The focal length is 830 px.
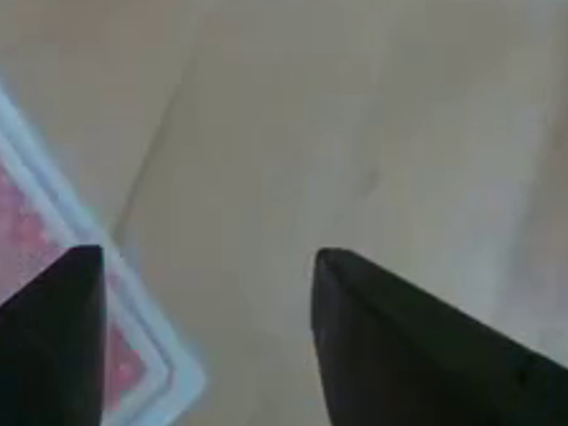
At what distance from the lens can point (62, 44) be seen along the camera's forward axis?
158 millimetres

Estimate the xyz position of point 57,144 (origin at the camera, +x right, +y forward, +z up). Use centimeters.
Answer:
(-4.4, 15.5, 1.3)

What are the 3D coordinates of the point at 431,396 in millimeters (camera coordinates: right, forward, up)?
(12, 77, -16)

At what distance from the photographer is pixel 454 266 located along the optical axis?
20.4 centimetres

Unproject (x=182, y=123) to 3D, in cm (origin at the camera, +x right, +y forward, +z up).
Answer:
(-2.2, 17.0, 1.9)

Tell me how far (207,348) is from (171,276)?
0.052 ft

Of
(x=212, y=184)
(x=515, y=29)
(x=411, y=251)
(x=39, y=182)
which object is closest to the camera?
(x=39, y=182)

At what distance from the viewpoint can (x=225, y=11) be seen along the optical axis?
17.9cm

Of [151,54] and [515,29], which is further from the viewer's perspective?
[515,29]

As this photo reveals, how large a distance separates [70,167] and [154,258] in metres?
0.025

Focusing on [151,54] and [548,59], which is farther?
[548,59]

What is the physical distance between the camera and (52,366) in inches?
2.77

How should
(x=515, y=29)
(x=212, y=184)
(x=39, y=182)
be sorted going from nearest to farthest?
(x=39, y=182) < (x=212, y=184) < (x=515, y=29)

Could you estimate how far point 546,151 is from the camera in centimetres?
22.6

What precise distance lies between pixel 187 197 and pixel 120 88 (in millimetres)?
26

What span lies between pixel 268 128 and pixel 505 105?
71 mm

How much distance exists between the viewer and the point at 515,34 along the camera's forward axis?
226mm

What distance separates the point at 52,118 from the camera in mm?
155

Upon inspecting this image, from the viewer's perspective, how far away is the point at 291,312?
0.179 meters

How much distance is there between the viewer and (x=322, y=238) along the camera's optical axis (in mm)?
185

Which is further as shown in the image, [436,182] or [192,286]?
[436,182]

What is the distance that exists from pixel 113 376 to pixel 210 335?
2.2 cm
